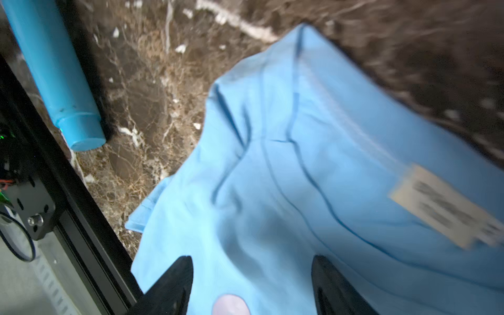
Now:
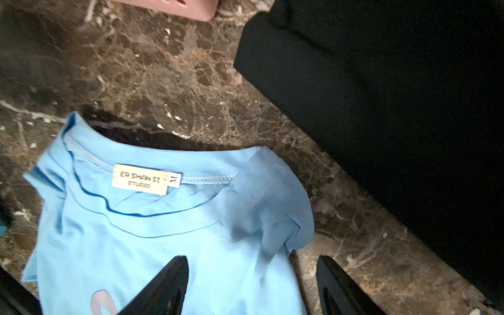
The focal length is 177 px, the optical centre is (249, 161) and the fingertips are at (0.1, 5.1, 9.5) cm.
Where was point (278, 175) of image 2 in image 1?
out of view
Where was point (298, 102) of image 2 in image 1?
out of view
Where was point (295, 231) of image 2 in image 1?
out of view
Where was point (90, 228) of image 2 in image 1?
[263, 218]
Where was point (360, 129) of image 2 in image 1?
out of view
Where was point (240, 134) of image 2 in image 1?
out of view
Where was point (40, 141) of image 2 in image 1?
[196, 47]
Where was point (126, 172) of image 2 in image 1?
[429, 186]
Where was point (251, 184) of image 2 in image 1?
out of view
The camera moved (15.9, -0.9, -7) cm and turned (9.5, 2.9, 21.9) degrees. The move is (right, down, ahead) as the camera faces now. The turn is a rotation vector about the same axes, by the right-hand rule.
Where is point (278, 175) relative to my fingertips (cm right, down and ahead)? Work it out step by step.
Same point in image 1: out of view, so can't triangulate
Depth by eye ≈ 12.1 cm
Right of the camera = (x − centre x) × depth ÷ focal length = (278 − 249) × 12.1 ÷ 177 = 2.0 cm
Down from the camera = (y − centre y) × depth ÷ focal length = (175 − 161) × 12.1 ÷ 177 = 1.0 cm
From the fingertips = (right, down, depth) − fingertips = (2.0, 1.0, 12.1) − (0.1, 5.1, 9.5) = (1.9, -4.1, 2.6) cm
Between the fingers? no
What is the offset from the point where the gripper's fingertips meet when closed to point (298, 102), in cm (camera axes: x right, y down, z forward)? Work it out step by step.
Same point in image 1: out of view, so can't triangulate
Depth by eye ≈ 12.1 cm
Right of the camera ≈ 3.4 cm
Down from the camera ≈ -3.7 cm
From the fingertips = (right, down, depth) − fingertips = (3.4, -3.7, 12.1) − (0.1, 5.1, 9.5) = (3.3, -8.8, 2.6) cm
Between the fingers? no
